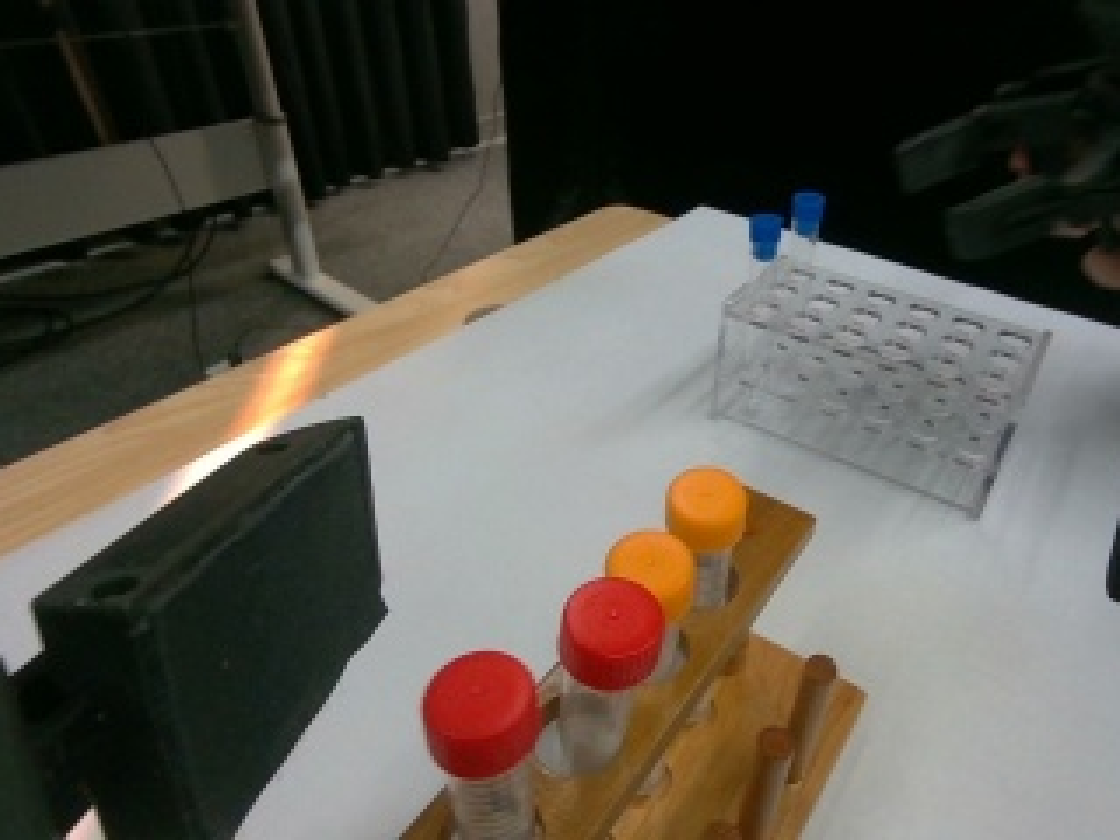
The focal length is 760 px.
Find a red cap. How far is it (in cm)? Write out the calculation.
Location: (477, 708)
Edge pixels: (469, 652), (494, 776)
Span in the image = sqrt((494 - 469)^2 + (776 - 652)^2) = 126 px
Physical span: about 2.2 cm
Distance = focal length * physical span / span in the image = 760 * 2.2 / 126 = 13.3 cm
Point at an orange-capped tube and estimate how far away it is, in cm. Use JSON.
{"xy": [705, 491], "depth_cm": 19.5}
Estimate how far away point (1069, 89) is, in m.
0.35
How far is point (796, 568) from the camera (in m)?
0.35
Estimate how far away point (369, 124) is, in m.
2.30
